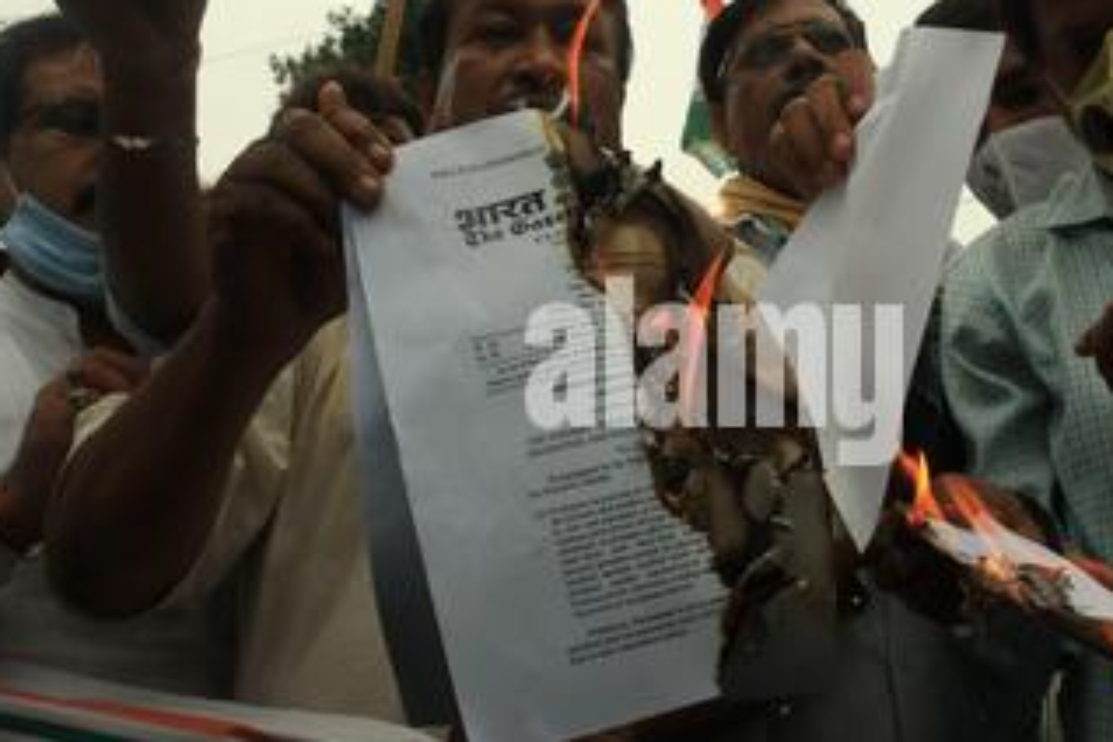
Am I right that the eyeglasses located at <782, 47> is closer to the camera than the blue surgical face mask located at <54, 253>, or not?
Answer: no
Am I right that the white paper document located at <495, 484> is closer to the camera than pixel <225, 729>, or not?
Answer: yes
Am I right that pixel <288, 495> is closer to the camera than pixel <810, 596>, or not?
Answer: no
Looking at this photo, what's the depth of pixel <715, 502> (centimeters)? Tell me briefly.
Answer: Looks like 98.0 cm.
